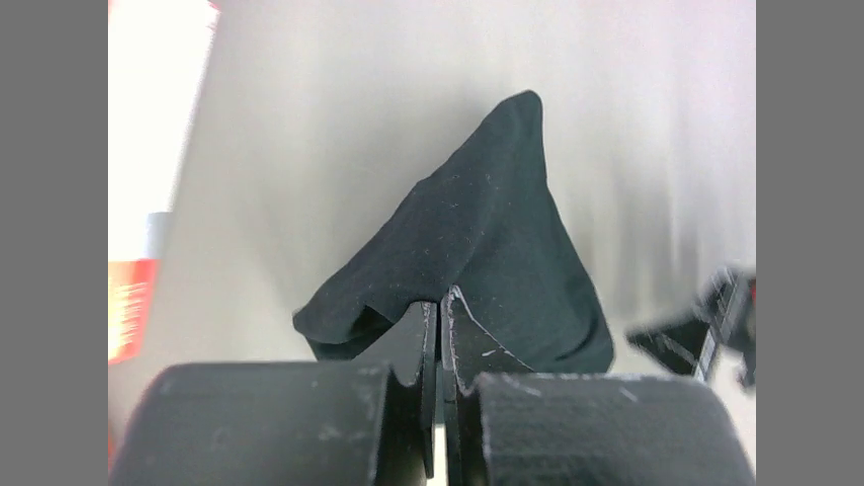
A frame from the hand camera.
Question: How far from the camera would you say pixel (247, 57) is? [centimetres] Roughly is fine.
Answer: 36 centimeters

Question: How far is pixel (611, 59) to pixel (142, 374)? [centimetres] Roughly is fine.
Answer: 56 centimeters

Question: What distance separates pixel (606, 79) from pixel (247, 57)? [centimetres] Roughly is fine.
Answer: 36 centimeters

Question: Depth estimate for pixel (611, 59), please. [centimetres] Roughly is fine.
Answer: 43 centimeters

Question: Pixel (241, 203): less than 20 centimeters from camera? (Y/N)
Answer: N

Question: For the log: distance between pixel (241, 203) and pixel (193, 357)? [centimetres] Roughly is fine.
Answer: 15 centimeters

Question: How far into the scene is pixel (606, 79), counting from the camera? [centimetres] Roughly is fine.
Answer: 42 centimeters

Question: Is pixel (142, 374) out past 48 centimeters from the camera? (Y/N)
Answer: N

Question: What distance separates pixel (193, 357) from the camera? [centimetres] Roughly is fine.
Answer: 35 centimeters

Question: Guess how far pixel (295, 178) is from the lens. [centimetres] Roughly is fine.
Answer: 37 centimeters

